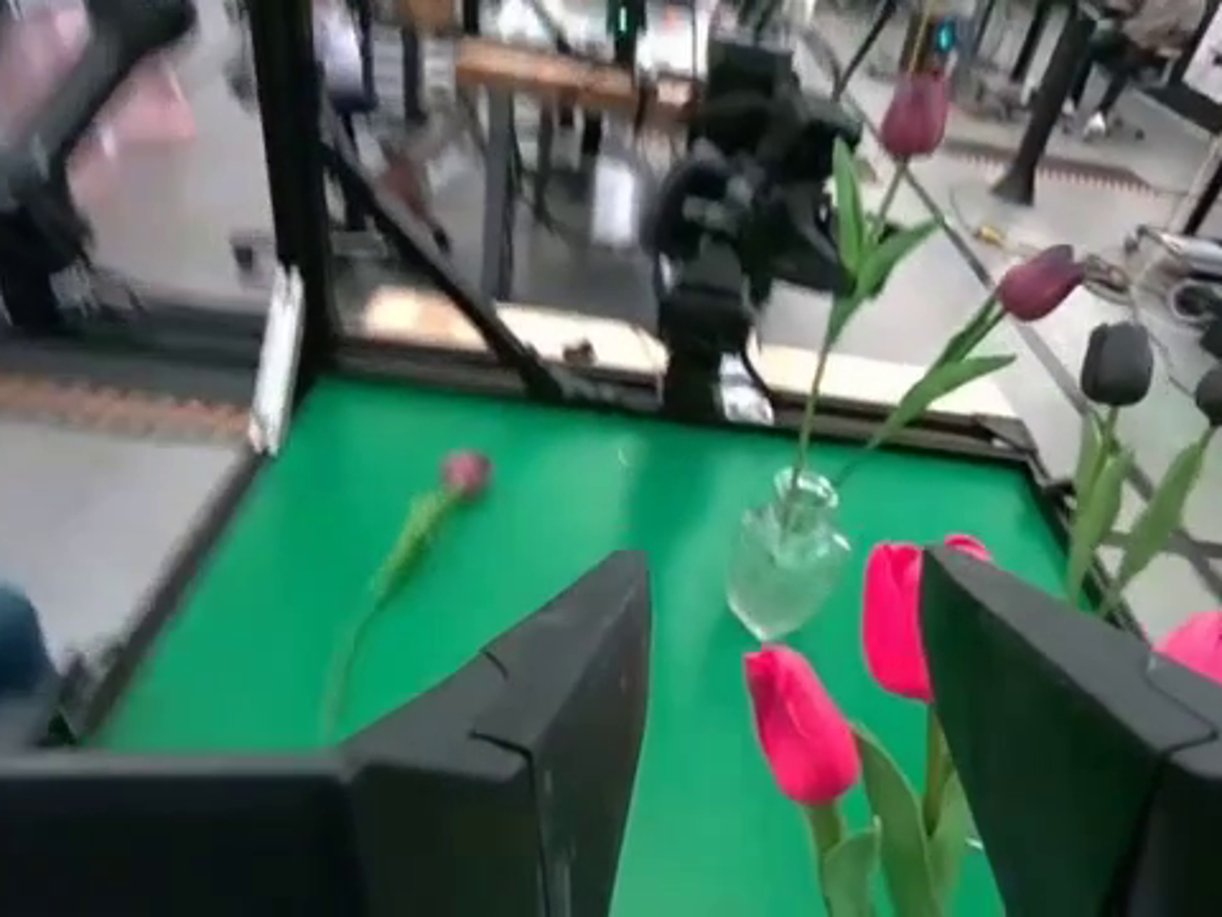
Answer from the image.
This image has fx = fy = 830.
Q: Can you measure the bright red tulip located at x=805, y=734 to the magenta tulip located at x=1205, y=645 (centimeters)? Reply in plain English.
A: 13cm or so.
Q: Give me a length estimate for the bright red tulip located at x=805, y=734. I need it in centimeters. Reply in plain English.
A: I make the bright red tulip located at x=805, y=734 about 4cm.
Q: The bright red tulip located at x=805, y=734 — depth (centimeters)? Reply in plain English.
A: Looks like 22cm.
